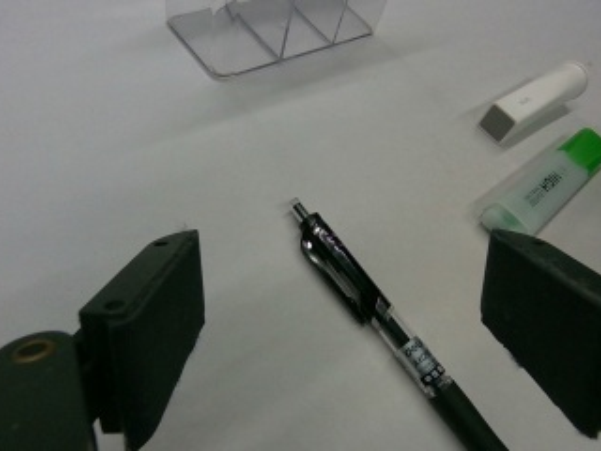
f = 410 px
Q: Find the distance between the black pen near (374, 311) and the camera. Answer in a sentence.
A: The camera is separated from the black pen near (374, 311) by 0.161 metres.
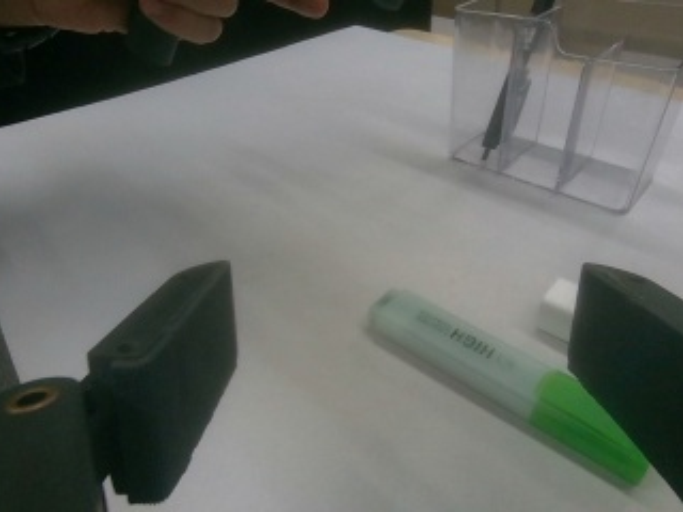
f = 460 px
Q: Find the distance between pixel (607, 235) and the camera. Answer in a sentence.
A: The camera is separated from pixel (607, 235) by 0.258 metres.
